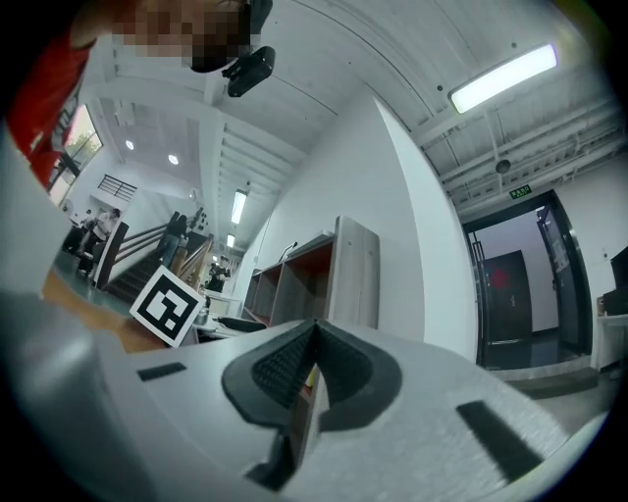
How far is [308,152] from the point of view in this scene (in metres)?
1.578

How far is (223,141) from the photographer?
5.411 feet

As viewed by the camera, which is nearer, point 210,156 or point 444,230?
point 444,230

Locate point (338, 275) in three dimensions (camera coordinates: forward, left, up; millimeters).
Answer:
(241, -38, -46)

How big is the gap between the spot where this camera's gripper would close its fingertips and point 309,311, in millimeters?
392

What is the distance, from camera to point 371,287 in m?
0.280

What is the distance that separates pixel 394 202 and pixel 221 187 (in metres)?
3.229

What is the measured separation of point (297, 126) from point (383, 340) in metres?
1.967

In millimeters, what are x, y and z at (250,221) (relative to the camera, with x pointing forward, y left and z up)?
(3508, 1618, 663)

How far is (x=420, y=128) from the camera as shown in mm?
1062

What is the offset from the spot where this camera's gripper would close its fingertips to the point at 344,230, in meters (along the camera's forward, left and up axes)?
(0.173, -0.064, 0.085)

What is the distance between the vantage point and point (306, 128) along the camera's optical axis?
1.420 metres

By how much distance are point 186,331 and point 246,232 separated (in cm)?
434.5

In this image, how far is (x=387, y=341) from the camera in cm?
7.0

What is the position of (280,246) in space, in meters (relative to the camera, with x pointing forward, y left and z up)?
(1.125, 0.272, 0.007)

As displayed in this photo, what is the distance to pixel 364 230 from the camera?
1.042ft

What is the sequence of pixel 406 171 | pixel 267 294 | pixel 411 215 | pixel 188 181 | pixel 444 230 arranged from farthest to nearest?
1. pixel 188 181
2. pixel 267 294
3. pixel 444 230
4. pixel 406 171
5. pixel 411 215

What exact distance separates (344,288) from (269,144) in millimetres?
2149

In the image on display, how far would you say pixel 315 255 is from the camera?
363 millimetres

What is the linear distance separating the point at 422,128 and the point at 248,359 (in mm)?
1917

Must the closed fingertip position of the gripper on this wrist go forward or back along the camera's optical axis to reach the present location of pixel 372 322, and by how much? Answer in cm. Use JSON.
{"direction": "forward", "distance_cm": 15.2}

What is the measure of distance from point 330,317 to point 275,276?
0.532 m

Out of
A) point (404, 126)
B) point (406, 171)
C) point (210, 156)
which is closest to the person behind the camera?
point (406, 171)

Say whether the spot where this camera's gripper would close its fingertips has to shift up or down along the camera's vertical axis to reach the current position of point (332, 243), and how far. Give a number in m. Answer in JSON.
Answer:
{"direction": "up", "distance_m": 0.061}

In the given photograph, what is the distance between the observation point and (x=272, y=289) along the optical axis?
0.713m

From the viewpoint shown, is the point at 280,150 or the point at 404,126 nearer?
the point at 404,126

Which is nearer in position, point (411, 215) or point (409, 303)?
point (409, 303)
